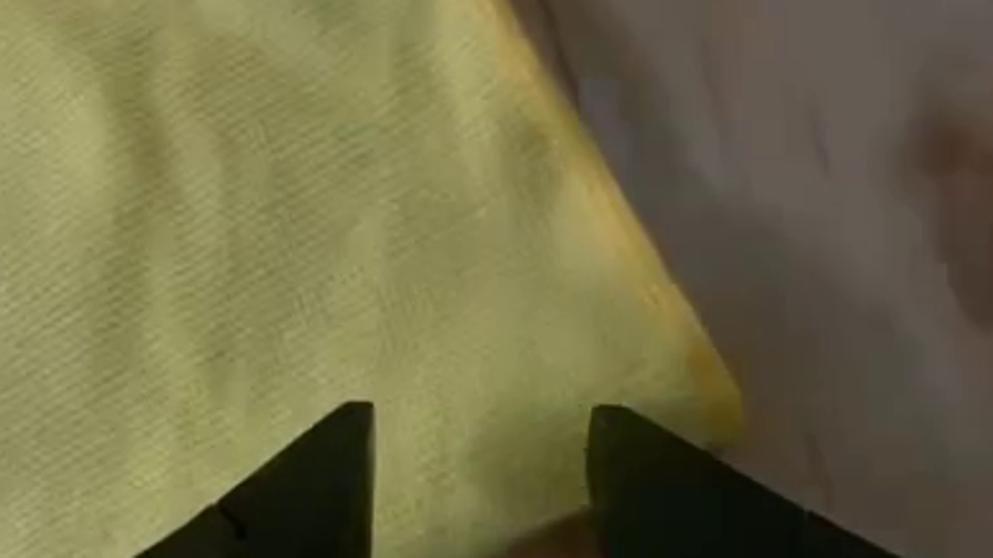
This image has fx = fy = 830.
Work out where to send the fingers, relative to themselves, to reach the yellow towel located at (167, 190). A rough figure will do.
left: 54 mm, up: 25 mm, forward: 44 mm
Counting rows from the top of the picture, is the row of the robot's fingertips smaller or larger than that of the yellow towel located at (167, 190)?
larger
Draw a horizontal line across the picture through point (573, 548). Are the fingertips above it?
yes
